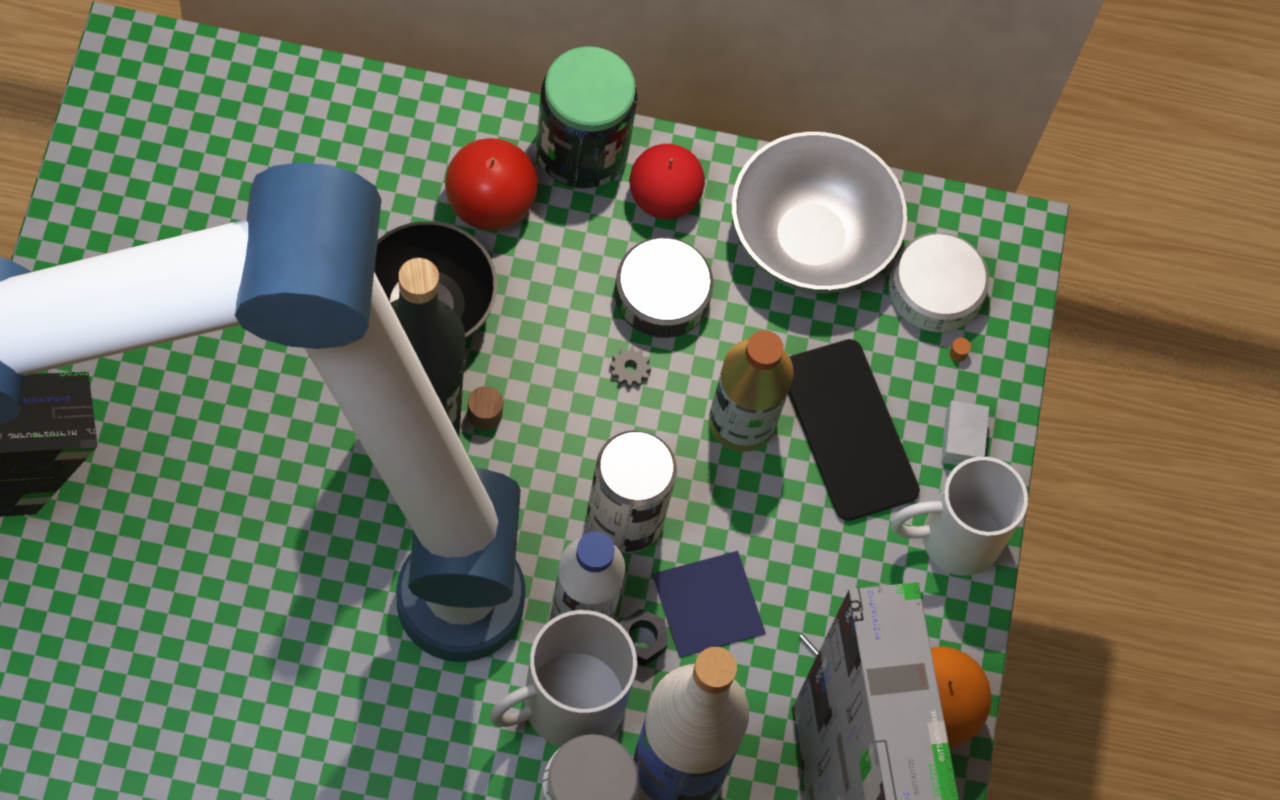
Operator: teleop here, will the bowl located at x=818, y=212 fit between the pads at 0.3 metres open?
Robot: yep
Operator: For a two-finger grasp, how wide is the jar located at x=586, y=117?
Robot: approx. 0.08 metres
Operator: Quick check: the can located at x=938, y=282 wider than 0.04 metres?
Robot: yep
